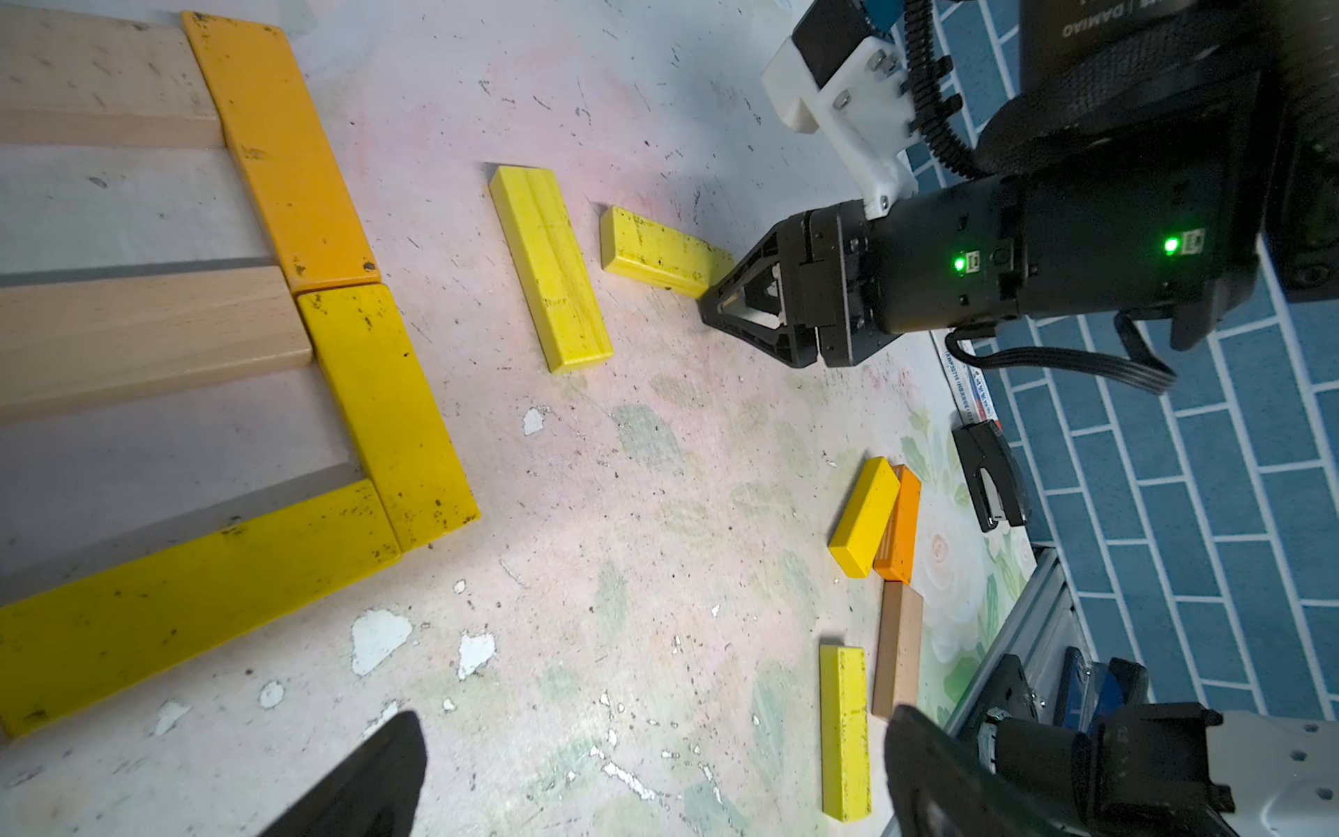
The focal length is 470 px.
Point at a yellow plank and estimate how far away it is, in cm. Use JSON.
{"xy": [109, 608], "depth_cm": 12.3}
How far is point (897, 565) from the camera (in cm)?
34.7
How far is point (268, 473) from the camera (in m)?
0.158
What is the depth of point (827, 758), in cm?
28.4
